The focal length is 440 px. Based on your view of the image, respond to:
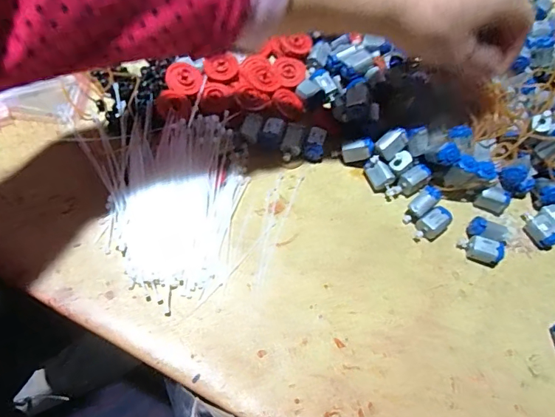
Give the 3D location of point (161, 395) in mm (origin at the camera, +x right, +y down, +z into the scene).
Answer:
(-134, 216, 481)

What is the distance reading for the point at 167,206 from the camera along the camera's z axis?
35.1 centimetres

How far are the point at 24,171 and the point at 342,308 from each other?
28.3 centimetres

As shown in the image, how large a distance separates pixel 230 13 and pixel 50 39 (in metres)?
0.099

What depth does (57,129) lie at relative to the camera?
0.382 meters

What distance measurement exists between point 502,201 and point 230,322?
0.264 metres

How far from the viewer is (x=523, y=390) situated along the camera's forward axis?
34.0 cm

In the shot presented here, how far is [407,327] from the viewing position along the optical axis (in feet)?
1.147

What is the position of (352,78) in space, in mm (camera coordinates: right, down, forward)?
(69, -119, 428)

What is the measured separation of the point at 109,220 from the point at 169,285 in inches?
2.92

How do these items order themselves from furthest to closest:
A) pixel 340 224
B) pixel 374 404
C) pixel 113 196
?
pixel 340 224 → pixel 113 196 → pixel 374 404

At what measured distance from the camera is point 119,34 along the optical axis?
0.816 feet

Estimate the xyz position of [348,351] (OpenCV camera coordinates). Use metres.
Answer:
(0.054, 0.111, 0.333)

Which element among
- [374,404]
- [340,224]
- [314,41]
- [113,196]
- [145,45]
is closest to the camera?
[145,45]

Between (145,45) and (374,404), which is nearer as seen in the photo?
(145,45)

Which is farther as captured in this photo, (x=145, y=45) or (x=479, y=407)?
(x=479, y=407)

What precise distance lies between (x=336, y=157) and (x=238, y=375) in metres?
0.215

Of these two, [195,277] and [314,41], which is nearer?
[195,277]

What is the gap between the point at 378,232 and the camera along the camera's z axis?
387 mm

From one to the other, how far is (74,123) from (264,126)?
0.167 meters

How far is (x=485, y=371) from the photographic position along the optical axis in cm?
34.3

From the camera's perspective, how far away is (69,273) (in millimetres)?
321

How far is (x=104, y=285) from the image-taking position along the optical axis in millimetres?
321
